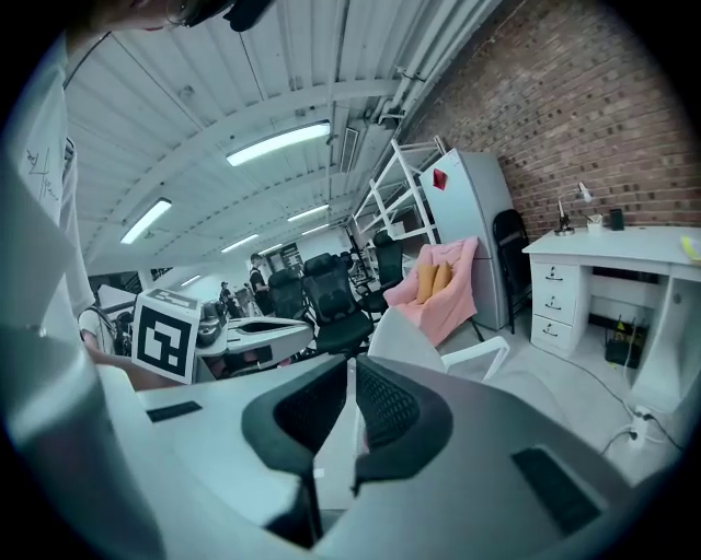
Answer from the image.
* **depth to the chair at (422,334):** 52.5 cm.
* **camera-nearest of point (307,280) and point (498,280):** Point (498,280).
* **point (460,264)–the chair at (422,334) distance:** 83.7 cm.
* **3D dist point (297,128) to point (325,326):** 213.5 cm.
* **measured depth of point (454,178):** 102.5 cm.
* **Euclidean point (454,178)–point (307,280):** 161.4 cm.
